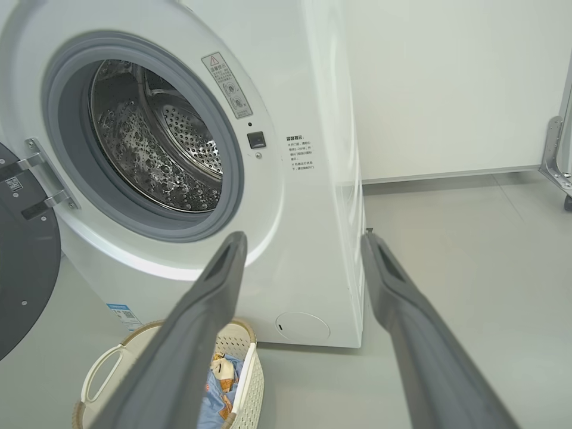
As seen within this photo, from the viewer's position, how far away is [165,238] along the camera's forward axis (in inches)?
20.41

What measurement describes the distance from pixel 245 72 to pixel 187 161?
53.0 cm

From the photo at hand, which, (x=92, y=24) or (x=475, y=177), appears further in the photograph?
(x=475, y=177)

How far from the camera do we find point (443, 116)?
84.7 centimetres

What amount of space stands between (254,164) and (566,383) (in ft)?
2.010

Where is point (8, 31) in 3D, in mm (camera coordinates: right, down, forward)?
(-350, -231, 353)

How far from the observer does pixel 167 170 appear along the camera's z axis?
0.763 metres

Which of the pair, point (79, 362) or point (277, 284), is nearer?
point (277, 284)

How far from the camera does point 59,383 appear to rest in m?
0.684

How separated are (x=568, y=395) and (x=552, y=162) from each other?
0.717 m

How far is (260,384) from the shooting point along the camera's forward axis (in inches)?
20.68

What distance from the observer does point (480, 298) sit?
24.66 inches

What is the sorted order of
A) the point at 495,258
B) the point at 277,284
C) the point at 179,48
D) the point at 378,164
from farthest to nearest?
the point at 378,164
the point at 495,258
the point at 277,284
the point at 179,48

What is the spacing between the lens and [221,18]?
0.968 feet

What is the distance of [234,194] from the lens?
432mm

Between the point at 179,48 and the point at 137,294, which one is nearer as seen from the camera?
the point at 179,48

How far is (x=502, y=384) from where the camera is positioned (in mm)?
478

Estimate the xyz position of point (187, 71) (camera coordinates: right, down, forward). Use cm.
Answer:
(-11.9, -17.3, 35.3)

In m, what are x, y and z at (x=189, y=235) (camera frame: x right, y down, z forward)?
(-0.167, 0.036, 0.503)

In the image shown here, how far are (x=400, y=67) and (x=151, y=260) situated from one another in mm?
790

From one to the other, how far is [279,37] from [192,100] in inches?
5.26

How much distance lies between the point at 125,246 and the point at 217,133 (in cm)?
32.7

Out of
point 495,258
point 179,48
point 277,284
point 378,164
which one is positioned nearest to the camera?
point 179,48
